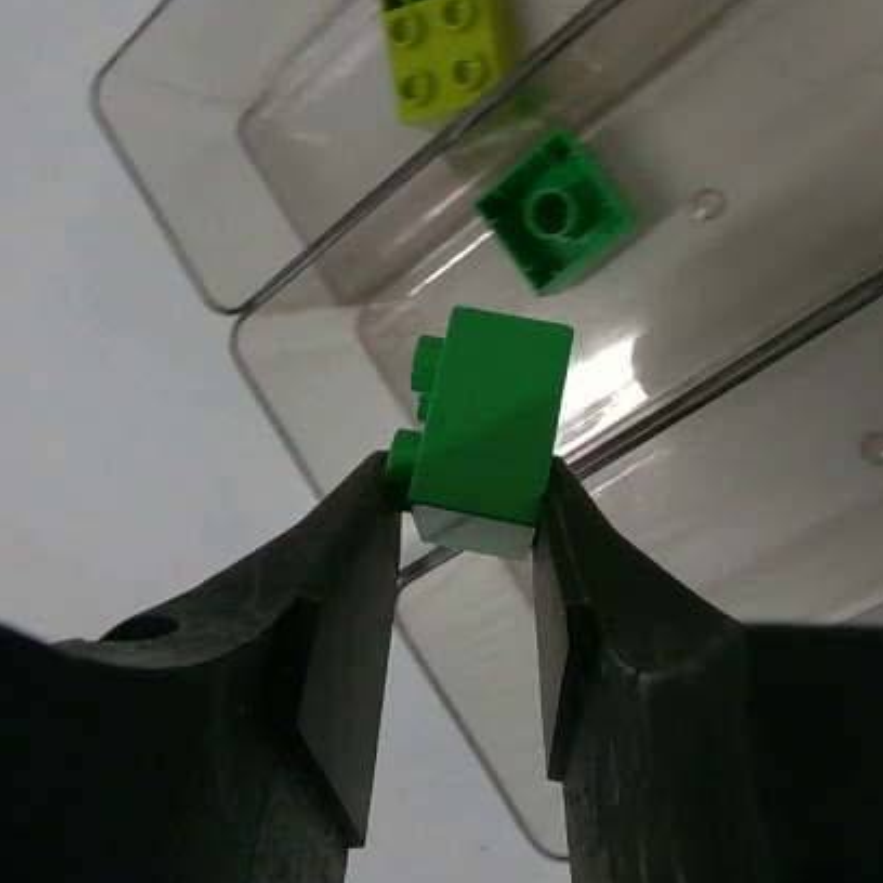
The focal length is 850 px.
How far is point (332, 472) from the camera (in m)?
0.221
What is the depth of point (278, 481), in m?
0.290
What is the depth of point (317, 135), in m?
0.271
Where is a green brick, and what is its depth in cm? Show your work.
Location: (559, 215)
Edge pixels: (516, 167), (598, 265)
Apparent span = √((598 - 516)² + (265 - 167)²) = 128 px
True span ≈ 3.4 cm
Depth = focal length · true span / apparent span = 850 · 3.4 / 128 = 22.6 cm
